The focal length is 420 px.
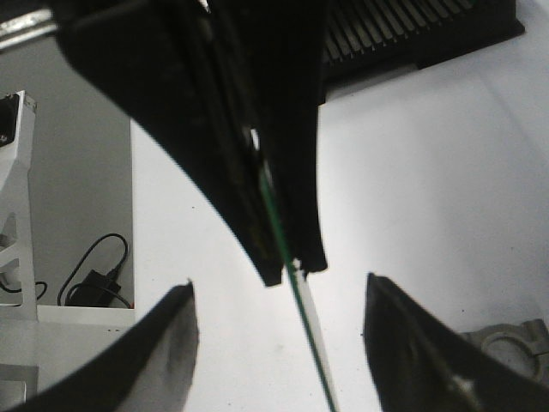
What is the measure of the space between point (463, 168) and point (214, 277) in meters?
0.202

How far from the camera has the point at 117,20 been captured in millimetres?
73

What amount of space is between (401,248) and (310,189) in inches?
8.70

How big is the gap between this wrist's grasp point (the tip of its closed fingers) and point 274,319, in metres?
0.187

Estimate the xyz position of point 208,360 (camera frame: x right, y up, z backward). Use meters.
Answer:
(-0.044, -0.113, -0.293)

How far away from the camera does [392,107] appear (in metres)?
0.358

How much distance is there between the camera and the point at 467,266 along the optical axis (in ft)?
0.910

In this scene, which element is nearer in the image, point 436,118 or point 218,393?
point 218,393

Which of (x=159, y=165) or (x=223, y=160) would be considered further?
(x=159, y=165)

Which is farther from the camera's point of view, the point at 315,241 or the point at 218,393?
the point at 218,393

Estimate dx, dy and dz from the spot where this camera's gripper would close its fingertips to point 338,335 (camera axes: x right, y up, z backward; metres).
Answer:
(0.041, -0.059, -0.162)

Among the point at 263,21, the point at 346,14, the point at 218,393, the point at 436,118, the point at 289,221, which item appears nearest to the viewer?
the point at 263,21

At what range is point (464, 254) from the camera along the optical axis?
28.1 cm

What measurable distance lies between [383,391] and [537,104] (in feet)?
0.996

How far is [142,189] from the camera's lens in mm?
388

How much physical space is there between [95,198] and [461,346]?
1.474m

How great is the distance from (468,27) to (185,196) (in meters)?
0.276

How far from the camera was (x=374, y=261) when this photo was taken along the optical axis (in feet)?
0.971

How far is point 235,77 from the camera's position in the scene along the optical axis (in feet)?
0.272

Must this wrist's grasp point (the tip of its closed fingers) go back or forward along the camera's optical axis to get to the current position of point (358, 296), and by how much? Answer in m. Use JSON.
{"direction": "forward", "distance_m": 0.170}

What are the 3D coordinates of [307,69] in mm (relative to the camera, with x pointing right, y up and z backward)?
(7, 24, -79)

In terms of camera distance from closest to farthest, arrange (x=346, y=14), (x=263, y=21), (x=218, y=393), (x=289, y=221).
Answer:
(x=263, y=21) < (x=289, y=221) < (x=218, y=393) < (x=346, y=14)

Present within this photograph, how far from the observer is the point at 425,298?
27.5 cm

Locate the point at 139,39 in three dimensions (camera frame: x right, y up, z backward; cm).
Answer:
(-2.3, 2.7, -7.4)

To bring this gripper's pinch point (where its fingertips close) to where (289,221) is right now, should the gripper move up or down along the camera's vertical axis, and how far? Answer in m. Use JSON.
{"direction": "up", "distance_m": 0.026}

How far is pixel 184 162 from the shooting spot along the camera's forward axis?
0.291 ft

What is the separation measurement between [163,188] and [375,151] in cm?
18.8
